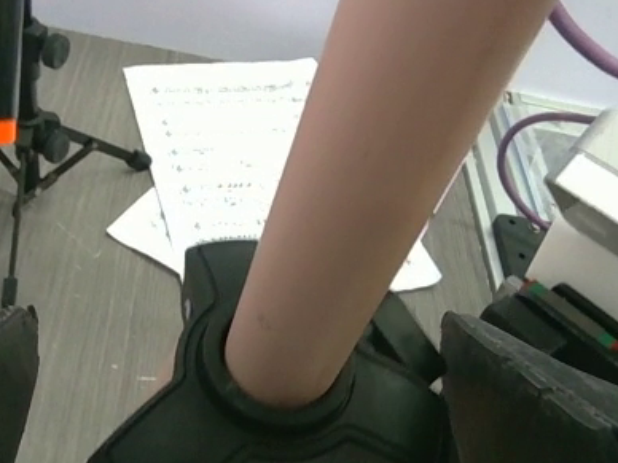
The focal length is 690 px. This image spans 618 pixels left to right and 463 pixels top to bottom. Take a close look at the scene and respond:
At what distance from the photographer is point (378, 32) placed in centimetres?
9.6

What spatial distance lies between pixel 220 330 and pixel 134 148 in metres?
0.487

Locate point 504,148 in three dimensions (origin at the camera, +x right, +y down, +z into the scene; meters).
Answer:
(0.191, -0.082, 0.703)

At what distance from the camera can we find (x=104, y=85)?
0.636m

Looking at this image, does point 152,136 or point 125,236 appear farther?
point 152,136

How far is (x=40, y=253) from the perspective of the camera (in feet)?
1.606

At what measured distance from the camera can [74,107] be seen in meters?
0.605

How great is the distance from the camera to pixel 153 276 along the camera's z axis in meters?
0.504

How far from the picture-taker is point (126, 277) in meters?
0.496

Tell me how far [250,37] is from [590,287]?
0.574 m

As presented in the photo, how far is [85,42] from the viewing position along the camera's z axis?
67.5 cm

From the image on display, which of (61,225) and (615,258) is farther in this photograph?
(61,225)

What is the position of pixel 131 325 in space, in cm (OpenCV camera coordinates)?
(-12.5, 6.6, 47.0)

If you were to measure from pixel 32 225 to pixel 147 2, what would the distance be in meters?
0.294

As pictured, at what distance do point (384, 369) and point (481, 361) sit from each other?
0.067 feet

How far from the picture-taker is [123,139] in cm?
59.4

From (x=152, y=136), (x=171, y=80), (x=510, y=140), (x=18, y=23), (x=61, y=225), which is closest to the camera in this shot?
(x=18, y=23)

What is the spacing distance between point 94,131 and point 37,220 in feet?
0.380

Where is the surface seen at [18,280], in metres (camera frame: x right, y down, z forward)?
(-0.206, 0.035, 0.469)

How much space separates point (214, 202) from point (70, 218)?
0.117 m

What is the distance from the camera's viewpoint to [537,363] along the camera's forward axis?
0.112m

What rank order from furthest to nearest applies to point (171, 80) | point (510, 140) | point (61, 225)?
point (510, 140) > point (171, 80) > point (61, 225)

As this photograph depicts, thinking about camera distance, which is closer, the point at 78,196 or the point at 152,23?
the point at 78,196
